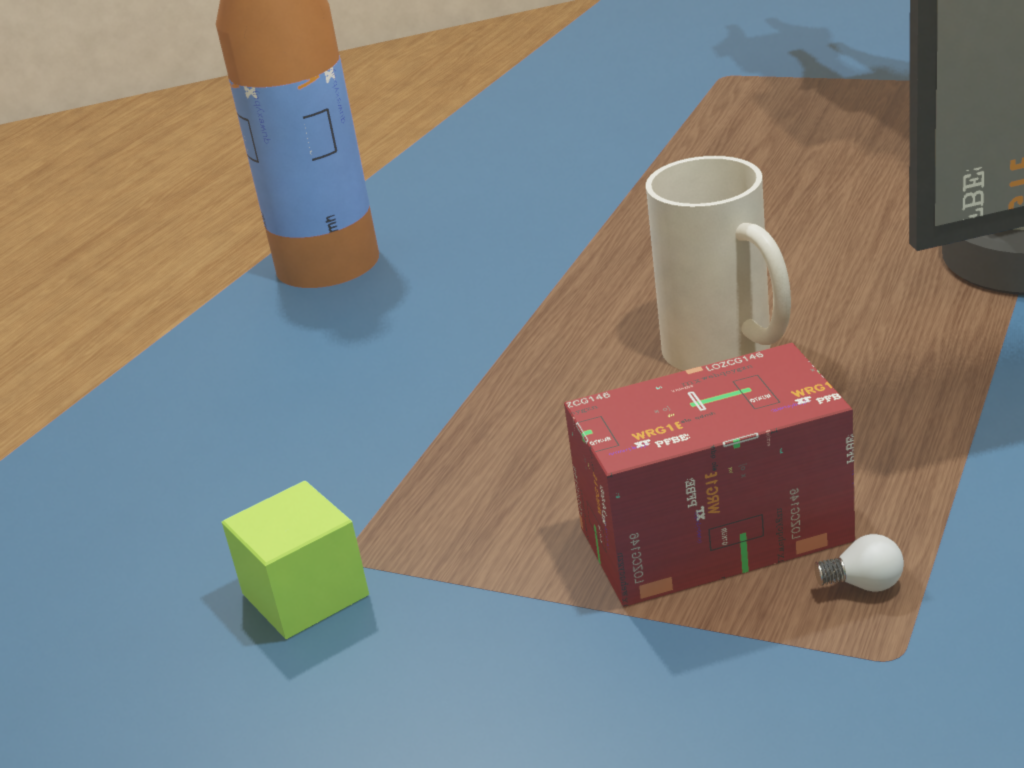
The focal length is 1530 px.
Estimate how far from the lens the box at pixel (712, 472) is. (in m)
0.718 m.

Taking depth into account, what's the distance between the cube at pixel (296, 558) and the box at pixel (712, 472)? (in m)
0.205 m.

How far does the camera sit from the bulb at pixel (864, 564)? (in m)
0.716 m.

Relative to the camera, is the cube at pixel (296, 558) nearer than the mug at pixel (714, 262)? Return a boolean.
True

